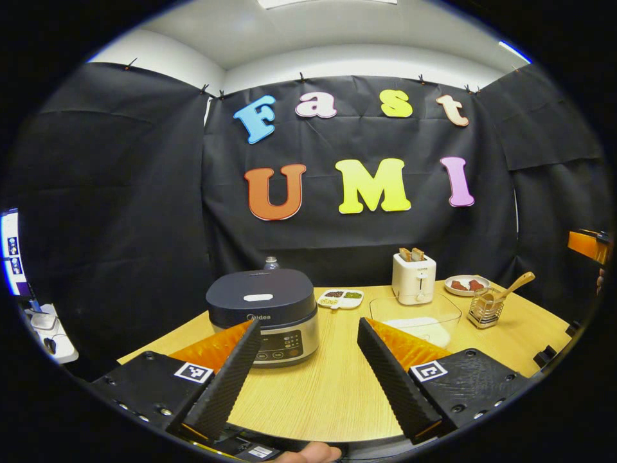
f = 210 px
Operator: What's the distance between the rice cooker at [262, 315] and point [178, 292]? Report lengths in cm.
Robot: 80.7 cm
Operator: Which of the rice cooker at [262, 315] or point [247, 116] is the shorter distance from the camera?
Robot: the rice cooker at [262, 315]
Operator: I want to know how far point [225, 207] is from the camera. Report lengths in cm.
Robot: 104.2 cm
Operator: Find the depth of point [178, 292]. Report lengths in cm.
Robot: 82.7 cm
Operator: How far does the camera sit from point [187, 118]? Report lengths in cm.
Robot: 89.4 cm
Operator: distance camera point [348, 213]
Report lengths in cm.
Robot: 93.1 cm
